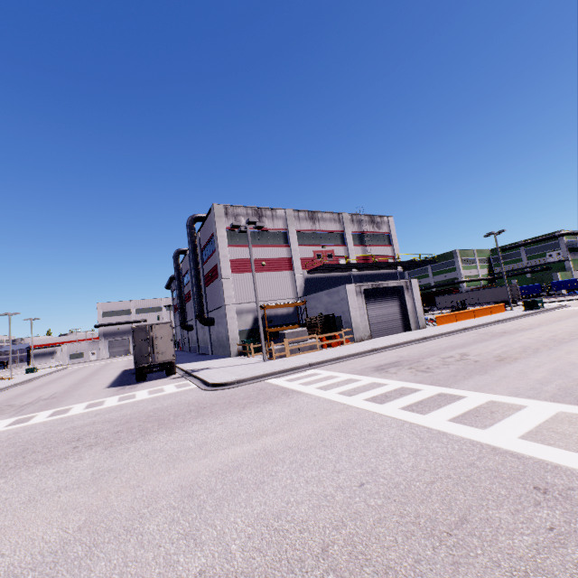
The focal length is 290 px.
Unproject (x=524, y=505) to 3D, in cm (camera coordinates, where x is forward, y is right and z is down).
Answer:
(367, 298, 274)

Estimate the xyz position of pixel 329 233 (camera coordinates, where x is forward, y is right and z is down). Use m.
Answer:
(34.91, 4.85, -6.71)

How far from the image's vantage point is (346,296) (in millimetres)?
24016

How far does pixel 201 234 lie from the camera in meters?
34.4

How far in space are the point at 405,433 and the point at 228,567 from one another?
431cm

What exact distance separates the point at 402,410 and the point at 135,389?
16.0m

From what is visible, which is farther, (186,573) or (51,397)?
(51,397)

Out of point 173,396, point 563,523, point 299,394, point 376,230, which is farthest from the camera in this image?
point 376,230

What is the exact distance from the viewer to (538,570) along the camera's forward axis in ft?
9.18

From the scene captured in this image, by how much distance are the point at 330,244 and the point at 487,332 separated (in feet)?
61.8

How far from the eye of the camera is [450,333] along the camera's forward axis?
22.4m

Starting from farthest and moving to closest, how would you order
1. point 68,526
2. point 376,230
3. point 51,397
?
1. point 376,230
2. point 51,397
3. point 68,526

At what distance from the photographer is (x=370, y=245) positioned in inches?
1481

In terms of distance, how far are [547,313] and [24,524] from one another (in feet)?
122

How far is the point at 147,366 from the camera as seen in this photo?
68.4 feet

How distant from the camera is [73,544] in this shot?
416 cm

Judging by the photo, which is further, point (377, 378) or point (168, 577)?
point (377, 378)

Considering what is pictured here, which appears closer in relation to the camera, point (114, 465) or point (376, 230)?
point (114, 465)

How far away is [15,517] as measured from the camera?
16.8 ft

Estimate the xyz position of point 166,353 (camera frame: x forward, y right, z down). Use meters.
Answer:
(20.83, -8.82, 4.65)

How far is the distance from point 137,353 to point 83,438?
11467 millimetres

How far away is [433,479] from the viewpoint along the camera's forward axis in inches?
176

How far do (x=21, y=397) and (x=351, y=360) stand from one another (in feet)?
79.9
